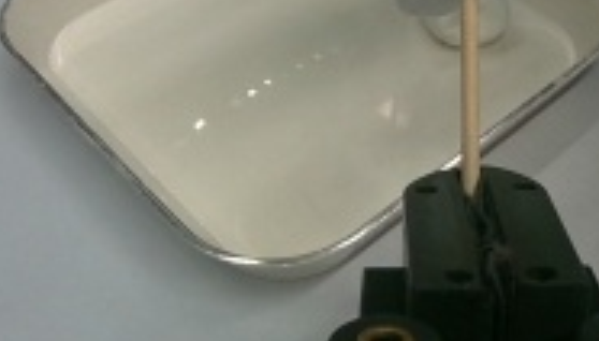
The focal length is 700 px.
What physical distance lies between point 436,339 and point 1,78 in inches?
8.25

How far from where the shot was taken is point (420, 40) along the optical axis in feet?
0.762

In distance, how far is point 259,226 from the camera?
0.192 m

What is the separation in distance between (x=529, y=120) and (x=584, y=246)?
45mm

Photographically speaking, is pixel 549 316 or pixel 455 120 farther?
pixel 455 120

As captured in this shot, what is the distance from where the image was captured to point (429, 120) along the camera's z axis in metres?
0.209

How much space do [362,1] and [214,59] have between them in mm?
56

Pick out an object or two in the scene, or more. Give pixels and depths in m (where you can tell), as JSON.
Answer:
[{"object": "cream enamel tray", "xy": [204, 246], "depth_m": 0.170}, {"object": "thin wooden skewer", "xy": [468, 94]}]

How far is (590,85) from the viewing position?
213 millimetres

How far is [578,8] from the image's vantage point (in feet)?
0.721

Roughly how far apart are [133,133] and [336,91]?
0.204ft

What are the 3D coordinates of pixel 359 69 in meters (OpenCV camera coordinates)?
(0.020, -0.032, 0.227)

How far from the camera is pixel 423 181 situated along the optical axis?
0.114 meters

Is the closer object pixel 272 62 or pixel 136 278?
pixel 136 278

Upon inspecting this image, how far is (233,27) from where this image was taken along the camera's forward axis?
246 millimetres

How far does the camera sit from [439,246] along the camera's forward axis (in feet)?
0.285

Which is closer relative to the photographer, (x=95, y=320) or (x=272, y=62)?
(x=95, y=320)

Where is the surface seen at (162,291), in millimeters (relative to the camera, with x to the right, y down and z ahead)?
(-34, 31, 184)
